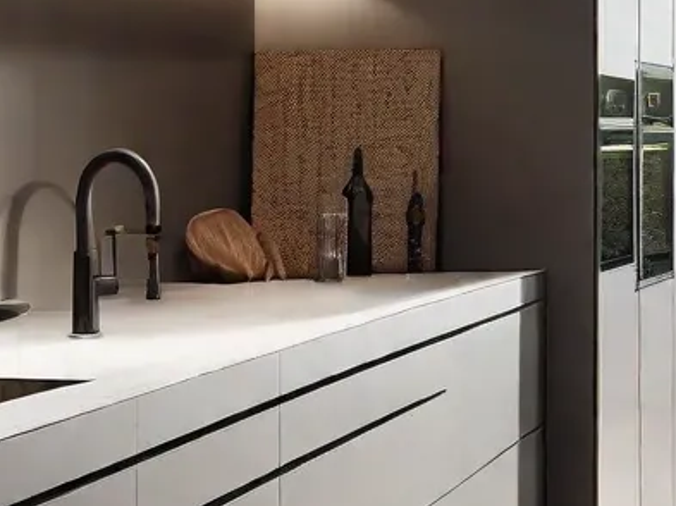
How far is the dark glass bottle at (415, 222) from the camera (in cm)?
452.3
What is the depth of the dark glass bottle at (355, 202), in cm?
450.4
